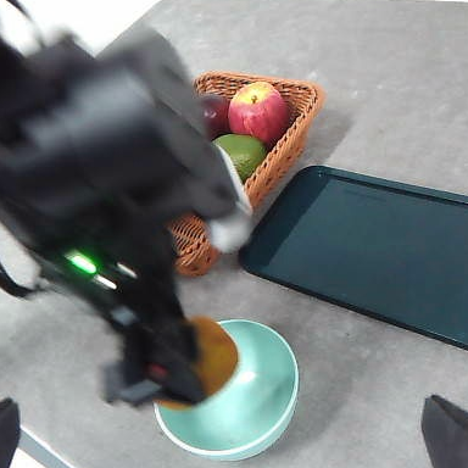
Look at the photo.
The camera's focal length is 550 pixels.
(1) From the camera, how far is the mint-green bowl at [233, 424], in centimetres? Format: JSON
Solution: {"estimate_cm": 46.6}
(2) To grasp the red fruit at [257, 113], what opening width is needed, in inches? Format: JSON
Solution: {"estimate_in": 2.8}
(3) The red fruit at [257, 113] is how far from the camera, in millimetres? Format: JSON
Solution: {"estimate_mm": 615}
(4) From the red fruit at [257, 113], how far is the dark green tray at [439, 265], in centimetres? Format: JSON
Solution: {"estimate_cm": 25.8}
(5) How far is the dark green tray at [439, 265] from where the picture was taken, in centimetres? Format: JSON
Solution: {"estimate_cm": 51.0}
